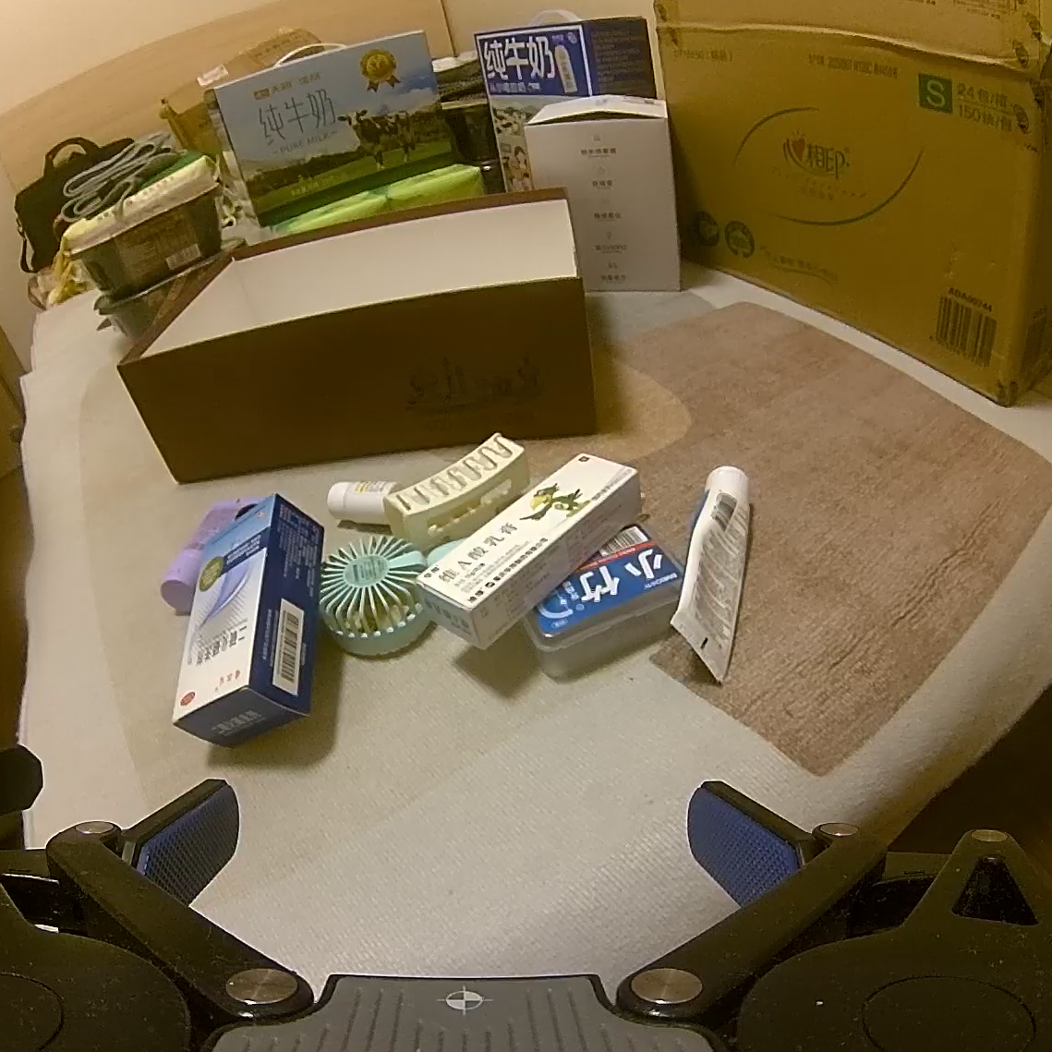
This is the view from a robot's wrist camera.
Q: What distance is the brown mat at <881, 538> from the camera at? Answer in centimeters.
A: 35.4 cm.
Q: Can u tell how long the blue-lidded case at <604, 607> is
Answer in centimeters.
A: 8.7 cm.
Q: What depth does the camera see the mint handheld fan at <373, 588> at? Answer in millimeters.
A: 360 mm.
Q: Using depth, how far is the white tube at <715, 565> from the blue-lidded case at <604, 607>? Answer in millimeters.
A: 68 mm.
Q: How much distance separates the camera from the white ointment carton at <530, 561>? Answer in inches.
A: 12.5 in.
